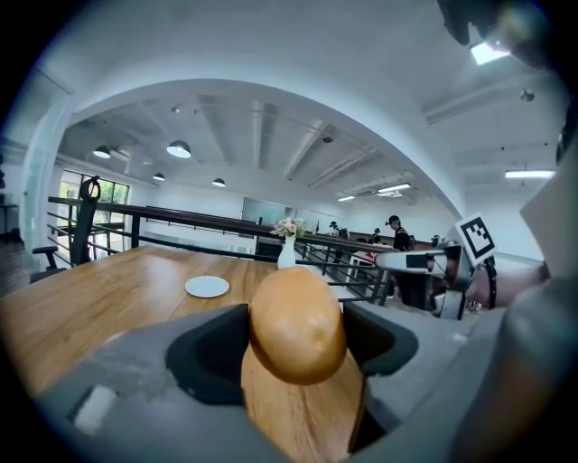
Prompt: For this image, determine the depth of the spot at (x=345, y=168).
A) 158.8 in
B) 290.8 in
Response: A

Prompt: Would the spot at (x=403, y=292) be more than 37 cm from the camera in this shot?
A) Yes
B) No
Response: B

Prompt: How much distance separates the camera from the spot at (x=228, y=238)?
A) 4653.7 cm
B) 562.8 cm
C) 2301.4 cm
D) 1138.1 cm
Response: B

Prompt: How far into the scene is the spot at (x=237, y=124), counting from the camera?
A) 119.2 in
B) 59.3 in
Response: A

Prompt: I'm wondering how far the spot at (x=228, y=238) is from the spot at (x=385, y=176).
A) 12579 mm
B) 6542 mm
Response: B

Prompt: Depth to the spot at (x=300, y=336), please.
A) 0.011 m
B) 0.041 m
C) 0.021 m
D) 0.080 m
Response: D

